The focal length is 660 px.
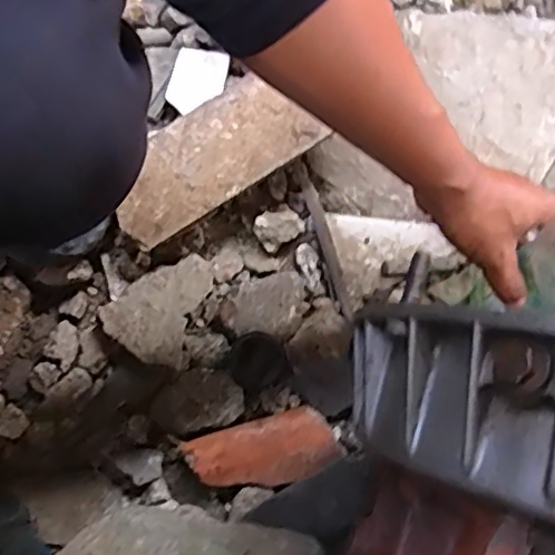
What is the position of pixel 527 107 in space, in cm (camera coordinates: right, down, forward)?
(24.5, -16.6, 65.6)

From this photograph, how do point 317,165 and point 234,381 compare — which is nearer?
point 234,381

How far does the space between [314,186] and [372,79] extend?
0.288 m

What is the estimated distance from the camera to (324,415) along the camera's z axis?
1.913 ft

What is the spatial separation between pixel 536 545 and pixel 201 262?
0.415 meters

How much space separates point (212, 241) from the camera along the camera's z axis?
63.4cm

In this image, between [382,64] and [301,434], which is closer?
[382,64]

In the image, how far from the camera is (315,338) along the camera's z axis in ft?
1.991

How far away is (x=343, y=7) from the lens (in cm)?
32.9

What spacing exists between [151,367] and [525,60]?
18.71 inches

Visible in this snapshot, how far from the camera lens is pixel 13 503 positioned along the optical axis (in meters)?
0.554

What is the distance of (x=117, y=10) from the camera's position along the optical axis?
0.273 m

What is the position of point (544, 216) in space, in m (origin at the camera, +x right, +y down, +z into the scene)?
(0.193, -0.044, 0.481)

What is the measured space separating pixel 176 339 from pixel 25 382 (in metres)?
0.146

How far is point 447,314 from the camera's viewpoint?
10.39 inches

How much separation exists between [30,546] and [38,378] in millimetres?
145

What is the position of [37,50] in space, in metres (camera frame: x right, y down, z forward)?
(-0.083, -0.078, 0.230)

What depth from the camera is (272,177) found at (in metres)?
0.650

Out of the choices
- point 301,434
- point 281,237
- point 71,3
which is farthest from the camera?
point 281,237

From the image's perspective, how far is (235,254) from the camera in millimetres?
638

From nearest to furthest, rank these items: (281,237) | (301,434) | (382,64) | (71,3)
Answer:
(71,3)
(382,64)
(301,434)
(281,237)

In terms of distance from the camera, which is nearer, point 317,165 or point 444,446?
point 444,446

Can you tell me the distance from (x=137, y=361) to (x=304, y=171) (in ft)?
0.795
